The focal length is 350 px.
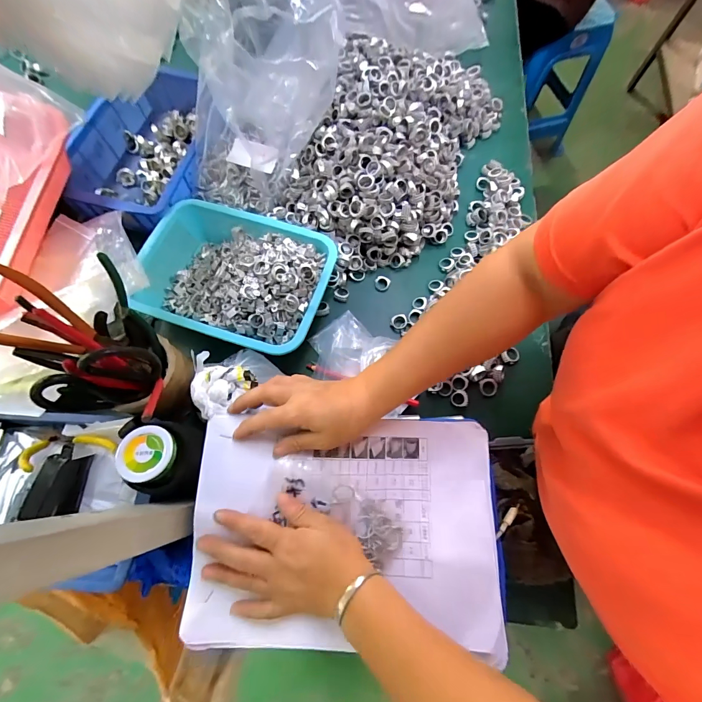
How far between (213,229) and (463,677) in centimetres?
60.9

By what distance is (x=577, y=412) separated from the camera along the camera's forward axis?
254 mm

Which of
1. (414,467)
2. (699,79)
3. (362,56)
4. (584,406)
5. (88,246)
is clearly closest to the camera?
(584,406)

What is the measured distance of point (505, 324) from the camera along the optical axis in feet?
1.015

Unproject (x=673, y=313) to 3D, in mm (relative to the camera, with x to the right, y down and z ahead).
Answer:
(169, -19, 183)

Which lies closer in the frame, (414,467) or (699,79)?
(414,467)

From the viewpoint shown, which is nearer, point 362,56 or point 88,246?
point 88,246

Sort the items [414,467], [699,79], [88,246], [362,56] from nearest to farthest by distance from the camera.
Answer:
[414,467] → [88,246] → [362,56] → [699,79]

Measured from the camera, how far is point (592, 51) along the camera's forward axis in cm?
102.3

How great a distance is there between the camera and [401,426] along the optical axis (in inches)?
15.17

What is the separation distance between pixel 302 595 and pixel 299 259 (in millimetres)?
390

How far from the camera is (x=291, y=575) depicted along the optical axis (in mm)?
313

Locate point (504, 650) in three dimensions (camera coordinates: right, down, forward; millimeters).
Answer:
(136, 264, 309)

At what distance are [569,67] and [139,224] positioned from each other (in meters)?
1.284

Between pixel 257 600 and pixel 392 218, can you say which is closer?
pixel 257 600

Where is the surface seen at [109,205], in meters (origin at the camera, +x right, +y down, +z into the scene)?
(-0.363, -0.218, 0.524)

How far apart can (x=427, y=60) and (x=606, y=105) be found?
119.9cm

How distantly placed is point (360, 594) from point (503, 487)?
0.641ft

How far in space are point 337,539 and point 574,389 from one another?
0.783 feet

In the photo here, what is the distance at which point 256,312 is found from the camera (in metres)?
0.478

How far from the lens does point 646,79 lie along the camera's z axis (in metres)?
1.284

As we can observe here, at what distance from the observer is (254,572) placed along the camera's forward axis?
0.322 m

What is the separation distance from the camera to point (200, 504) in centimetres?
34.3
